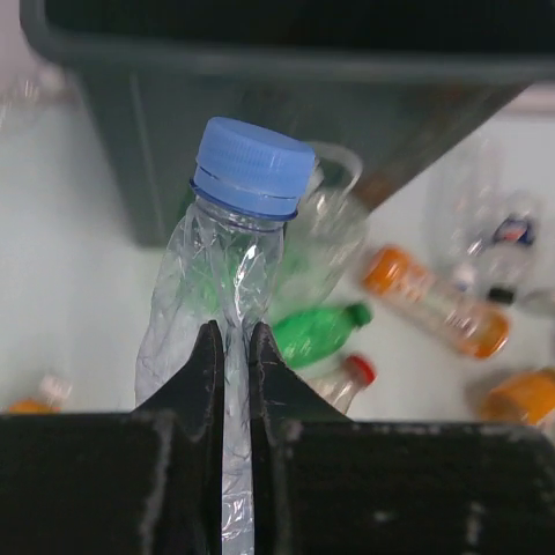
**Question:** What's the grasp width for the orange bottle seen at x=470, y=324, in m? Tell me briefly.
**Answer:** About 0.060 m across.

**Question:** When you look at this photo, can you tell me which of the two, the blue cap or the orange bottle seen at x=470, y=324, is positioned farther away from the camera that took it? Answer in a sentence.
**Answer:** The orange bottle sits farther back.

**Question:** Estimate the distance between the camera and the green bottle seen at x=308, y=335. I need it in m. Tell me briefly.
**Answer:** About 0.493 m from the camera.

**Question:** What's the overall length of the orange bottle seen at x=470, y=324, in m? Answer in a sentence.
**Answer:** It comes to about 0.177 m.

